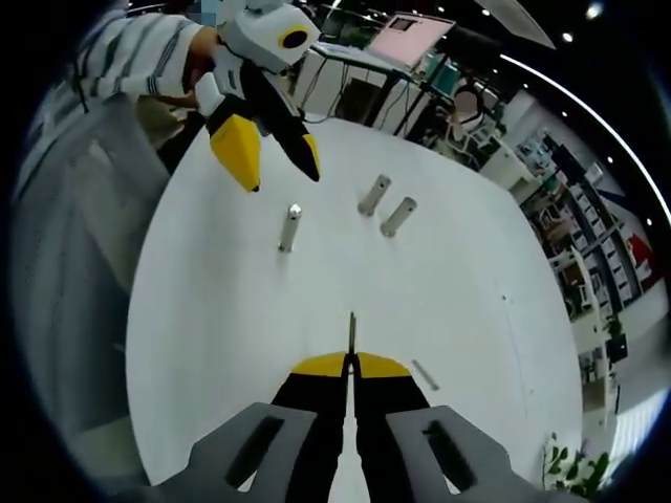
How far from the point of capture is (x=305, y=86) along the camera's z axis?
1568 mm

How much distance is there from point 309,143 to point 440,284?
0.259 metres

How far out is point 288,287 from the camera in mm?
223

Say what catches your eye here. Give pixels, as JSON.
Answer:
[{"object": "cotter pin", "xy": [352, 331]}]

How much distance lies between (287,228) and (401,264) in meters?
0.163

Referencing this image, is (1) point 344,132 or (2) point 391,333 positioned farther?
(1) point 344,132

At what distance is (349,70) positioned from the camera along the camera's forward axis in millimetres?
1361

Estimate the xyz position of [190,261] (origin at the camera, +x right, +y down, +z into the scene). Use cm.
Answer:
(-16.5, 0.5, 19.2)

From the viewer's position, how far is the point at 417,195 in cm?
41.4

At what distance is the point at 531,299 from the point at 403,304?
434 millimetres

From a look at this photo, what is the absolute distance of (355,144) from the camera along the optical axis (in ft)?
1.429

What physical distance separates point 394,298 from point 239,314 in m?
0.178

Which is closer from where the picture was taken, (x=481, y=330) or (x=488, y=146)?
(x=481, y=330)

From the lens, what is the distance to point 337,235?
283mm

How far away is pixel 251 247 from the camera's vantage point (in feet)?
0.752

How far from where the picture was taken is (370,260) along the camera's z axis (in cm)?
28.2

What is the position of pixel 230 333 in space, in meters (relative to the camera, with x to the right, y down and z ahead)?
(-0.107, 0.071, 0.176)

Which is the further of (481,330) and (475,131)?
(475,131)
